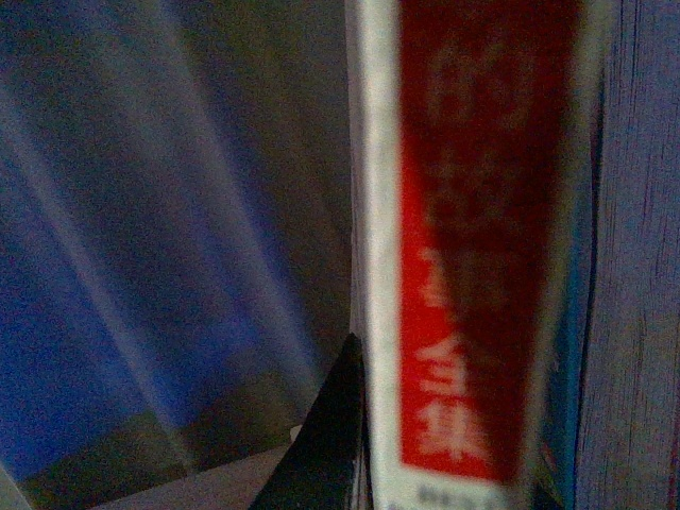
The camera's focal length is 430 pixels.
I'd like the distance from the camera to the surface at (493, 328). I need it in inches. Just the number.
2.4

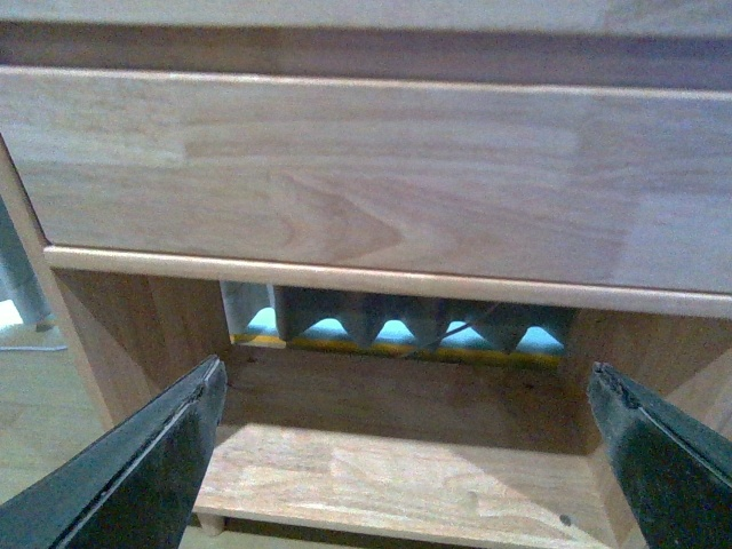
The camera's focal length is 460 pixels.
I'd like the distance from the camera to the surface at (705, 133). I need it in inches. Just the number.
10.5

